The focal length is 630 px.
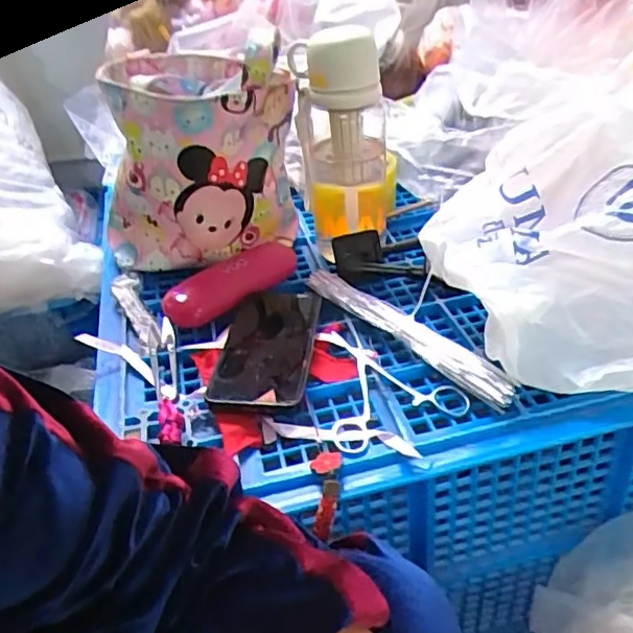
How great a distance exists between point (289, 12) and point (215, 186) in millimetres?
370

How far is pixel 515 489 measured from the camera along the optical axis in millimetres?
508

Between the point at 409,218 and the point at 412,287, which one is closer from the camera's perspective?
the point at 412,287

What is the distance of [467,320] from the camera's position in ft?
1.97

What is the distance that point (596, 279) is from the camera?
49.9cm

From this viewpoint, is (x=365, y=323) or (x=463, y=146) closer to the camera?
(x=365, y=323)

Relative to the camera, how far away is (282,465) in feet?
1.53

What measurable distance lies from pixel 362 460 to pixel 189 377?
186 mm

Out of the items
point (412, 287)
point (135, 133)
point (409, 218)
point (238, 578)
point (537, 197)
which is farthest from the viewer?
point (409, 218)

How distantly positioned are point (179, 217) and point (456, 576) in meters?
0.42

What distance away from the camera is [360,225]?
2.173 feet

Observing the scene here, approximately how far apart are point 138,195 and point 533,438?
16.88 inches

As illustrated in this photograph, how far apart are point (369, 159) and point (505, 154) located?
0.489 ft

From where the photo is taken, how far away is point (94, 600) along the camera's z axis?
302mm

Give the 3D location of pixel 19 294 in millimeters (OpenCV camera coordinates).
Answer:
(-419, -32, 885)

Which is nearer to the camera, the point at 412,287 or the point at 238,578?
the point at 238,578

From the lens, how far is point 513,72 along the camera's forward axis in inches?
23.53

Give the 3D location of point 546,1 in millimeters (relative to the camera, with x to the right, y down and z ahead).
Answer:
(244, -333, 665)

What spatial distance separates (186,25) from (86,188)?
0.41 meters

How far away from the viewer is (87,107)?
2.321 ft

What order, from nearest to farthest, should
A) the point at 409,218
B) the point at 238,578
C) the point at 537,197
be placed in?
1. the point at 238,578
2. the point at 537,197
3. the point at 409,218

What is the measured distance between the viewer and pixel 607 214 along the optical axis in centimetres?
47.2

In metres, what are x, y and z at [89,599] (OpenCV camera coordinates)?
(-0.108, 0.135, 0.300)
